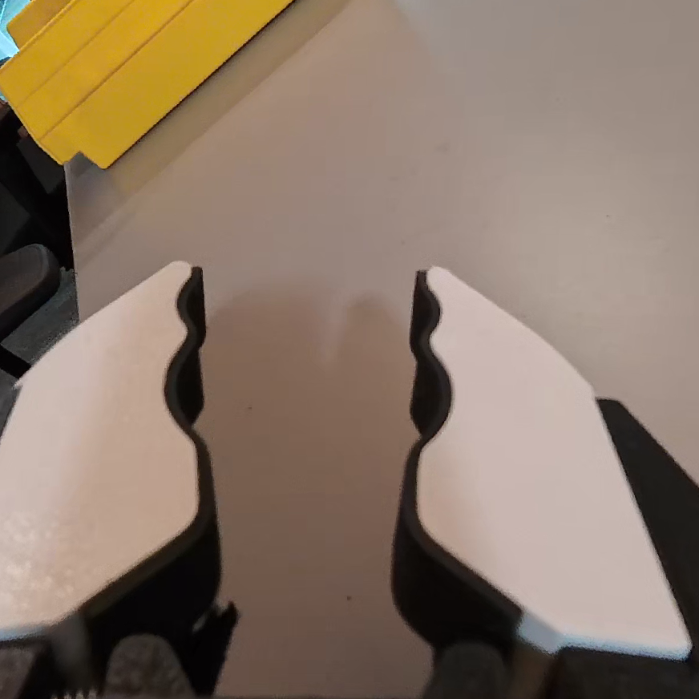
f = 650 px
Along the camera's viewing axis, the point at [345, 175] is 30.3cm out.
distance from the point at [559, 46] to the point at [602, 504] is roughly 24.6cm
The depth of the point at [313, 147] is 33.5cm.
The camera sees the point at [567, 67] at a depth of 25.9cm.
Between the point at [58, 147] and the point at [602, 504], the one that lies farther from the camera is the point at [58, 147].
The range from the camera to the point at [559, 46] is 27.0cm.
